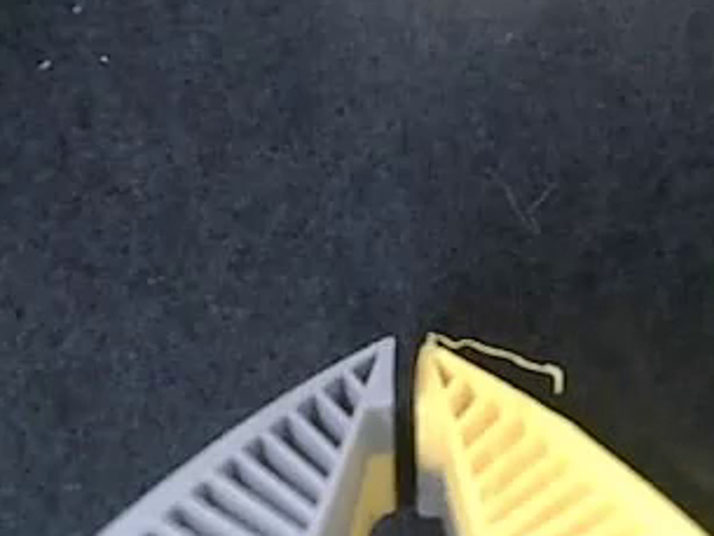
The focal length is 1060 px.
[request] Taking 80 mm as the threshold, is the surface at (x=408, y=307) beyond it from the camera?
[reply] yes
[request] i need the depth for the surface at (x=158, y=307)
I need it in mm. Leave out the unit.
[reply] 139
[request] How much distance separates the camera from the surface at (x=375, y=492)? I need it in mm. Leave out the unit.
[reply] 116
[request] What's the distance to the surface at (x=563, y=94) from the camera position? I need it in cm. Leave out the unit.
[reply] 12.7
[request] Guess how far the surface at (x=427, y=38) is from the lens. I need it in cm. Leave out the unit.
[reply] 13.1
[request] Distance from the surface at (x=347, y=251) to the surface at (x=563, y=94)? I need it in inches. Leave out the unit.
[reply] 1.3
